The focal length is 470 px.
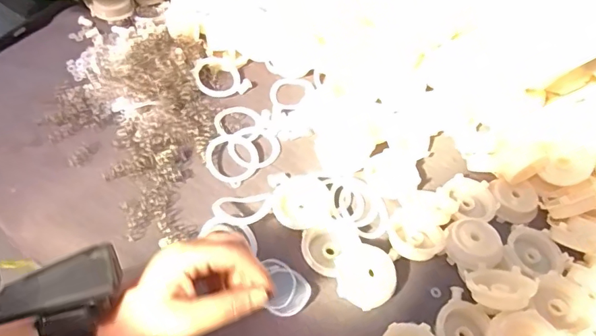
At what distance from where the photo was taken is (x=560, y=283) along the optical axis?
409 mm

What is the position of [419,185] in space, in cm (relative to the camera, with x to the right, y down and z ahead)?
(12.3, 1.8, 47.3)

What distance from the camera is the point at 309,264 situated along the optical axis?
41.4 centimetres

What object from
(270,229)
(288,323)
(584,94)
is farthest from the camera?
(584,94)

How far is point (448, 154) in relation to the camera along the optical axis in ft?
1.696

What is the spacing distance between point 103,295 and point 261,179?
0.214 m

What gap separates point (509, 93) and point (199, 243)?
0.412 metres

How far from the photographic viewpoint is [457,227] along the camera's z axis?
438mm

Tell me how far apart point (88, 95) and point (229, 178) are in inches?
7.50

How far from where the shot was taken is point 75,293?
279 millimetres

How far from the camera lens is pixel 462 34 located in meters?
0.546

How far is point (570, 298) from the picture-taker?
404mm

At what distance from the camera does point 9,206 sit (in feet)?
1.409

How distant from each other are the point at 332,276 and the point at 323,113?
198 mm

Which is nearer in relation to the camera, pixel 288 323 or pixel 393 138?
pixel 288 323

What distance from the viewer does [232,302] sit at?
30.4cm

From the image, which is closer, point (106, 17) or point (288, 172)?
point (288, 172)

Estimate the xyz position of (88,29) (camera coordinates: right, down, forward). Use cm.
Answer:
(-26.2, -17.3, 58.2)

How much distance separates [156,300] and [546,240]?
36.7 cm

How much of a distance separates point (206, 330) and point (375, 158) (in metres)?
0.266

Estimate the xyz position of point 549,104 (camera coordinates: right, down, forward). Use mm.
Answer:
(292, -73, 541)

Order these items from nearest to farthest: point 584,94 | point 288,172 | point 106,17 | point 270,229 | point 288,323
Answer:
point 288,323
point 270,229
point 288,172
point 584,94
point 106,17

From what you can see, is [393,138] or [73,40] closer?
[393,138]
